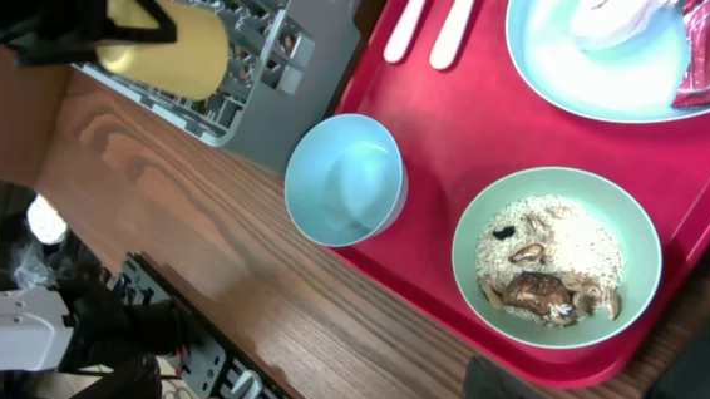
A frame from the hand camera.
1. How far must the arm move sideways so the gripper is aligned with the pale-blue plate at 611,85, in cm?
21.6 cm to the right.
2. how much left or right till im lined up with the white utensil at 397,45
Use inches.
3.1 in to the right.
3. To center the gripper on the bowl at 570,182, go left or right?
Right.
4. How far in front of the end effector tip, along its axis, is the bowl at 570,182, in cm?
Roughly 19.3 cm.
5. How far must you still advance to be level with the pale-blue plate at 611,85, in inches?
Roughly 9.3 in.
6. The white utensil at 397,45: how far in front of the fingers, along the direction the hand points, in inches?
Roughly 13.9 in.
